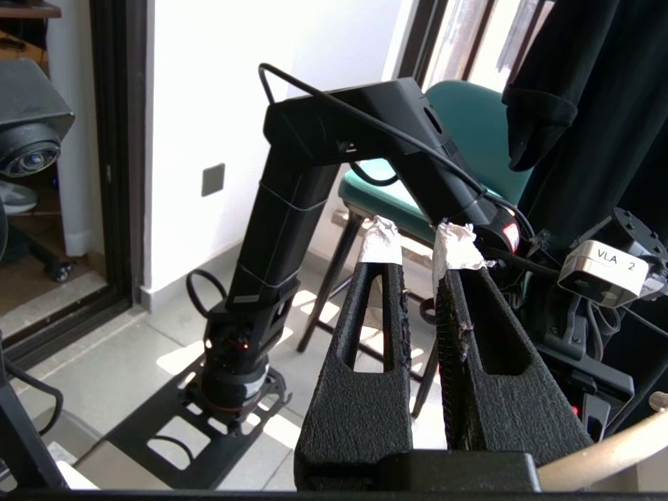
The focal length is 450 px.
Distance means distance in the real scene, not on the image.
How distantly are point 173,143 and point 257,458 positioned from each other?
0.846m

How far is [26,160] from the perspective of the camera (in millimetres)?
154

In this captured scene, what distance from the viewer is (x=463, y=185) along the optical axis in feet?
1.198

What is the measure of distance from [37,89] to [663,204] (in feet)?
1.761

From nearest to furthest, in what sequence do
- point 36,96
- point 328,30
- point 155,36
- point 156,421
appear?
point 36,96, point 156,421, point 155,36, point 328,30

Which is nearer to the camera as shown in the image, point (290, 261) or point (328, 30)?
point (290, 261)

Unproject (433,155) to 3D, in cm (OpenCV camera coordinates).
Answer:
(8.1, -7.7, 35.9)

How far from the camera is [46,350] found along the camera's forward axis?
1.266 meters

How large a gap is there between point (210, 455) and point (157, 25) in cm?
91.1

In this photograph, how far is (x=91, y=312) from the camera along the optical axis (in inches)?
55.41

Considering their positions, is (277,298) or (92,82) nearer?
(277,298)

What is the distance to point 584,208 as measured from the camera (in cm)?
47.2

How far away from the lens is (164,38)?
3.521 feet

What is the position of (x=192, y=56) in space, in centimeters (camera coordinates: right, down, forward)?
(-35.1, -48.7, 116.8)

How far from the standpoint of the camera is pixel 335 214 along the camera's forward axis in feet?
5.688

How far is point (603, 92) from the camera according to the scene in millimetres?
418

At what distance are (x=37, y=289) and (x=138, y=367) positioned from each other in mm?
404

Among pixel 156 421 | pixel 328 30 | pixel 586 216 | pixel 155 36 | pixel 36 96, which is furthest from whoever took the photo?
pixel 328 30

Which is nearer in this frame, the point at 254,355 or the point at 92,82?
the point at 254,355

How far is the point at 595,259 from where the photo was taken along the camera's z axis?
27.3 centimetres

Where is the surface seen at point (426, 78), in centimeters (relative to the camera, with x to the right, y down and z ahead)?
(28.5, -52.4, 135.2)

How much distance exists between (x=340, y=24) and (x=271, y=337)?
1.103 metres

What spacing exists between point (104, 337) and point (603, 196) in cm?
135.2
